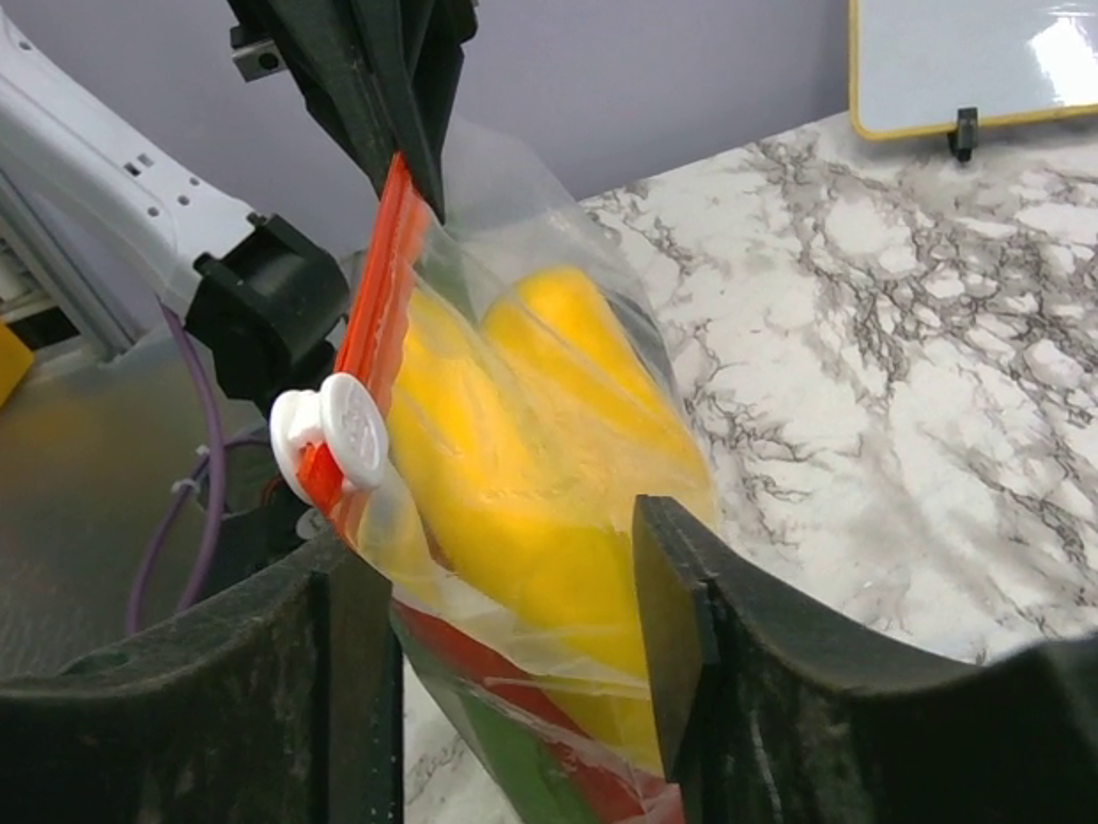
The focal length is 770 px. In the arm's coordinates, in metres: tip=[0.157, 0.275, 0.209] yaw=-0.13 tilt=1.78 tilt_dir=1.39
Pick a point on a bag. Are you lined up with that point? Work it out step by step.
Bag: pixel (539, 427)
Spot straight below the gripper: (522, 525)
Error right in the picture ~ 0.003 m
Error up in the picture ~ 0.029 m
Picture right, in the arm's axes = (cos(yaw), sin(yaw)) = (cos(-0.13), sin(-0.13)) = (0.992, -0.130)
Picture up, in the arm's axes = (-sin(yaw), cos(yaw)) = (0.130, 0.992)
Move = error right * picture right + error up * picture up = 0.003 * (0.992, -0.130) + 0.029 * (0.130, 0.992) = (0.007, 0.028) m
Goal = tip + move = (0.157, 0.275) + (0.007, 0.028) = (0.164, 0.303) m
Distance to move = sqrt(0.007**2 + 0.028**2) = 0.029 m
Lined up (within 0.02 m)? 0.029 >= 0.02, so no
